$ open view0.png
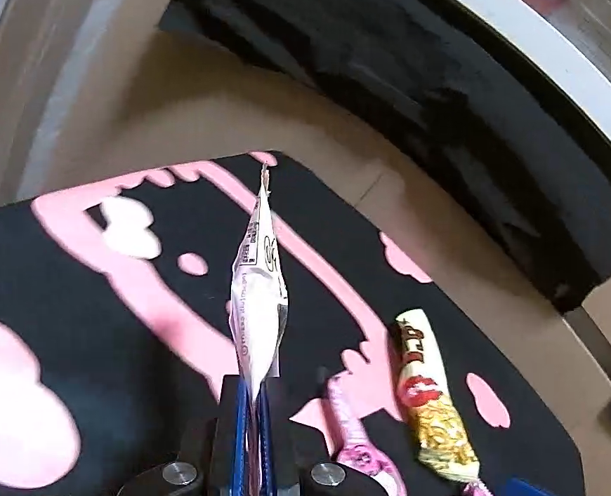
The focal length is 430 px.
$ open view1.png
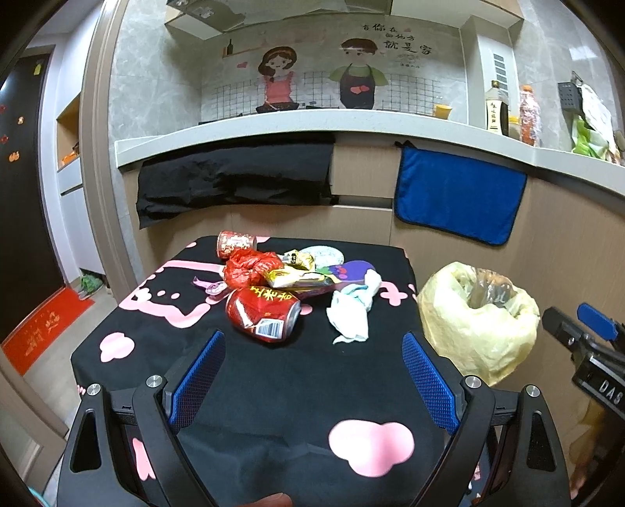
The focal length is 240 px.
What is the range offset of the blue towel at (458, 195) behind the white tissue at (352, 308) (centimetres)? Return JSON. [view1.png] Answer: {"answer_cm": 15.4}
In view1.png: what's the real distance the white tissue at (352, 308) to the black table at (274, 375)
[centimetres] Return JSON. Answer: {"answer_cm": 14.8}
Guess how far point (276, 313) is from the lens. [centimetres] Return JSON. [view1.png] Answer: {"answer_cm": 32.0}
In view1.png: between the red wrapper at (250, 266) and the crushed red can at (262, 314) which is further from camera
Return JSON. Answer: {"answer": "red wrapper"}
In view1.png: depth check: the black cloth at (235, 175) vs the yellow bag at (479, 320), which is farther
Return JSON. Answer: {"answer": "black cloth"}
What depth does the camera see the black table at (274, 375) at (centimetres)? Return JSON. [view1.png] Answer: {"answer_cm": 28.1}
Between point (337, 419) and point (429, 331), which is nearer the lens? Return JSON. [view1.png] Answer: {"answer": "point (337, 419)"}
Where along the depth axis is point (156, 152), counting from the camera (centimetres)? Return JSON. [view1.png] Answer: {"answer_cm": 57.9}
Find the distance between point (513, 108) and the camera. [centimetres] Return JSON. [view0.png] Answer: {"answer_cm": 41.7}
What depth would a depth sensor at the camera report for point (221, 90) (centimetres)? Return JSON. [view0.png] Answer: {"answer_cm": 56.3}
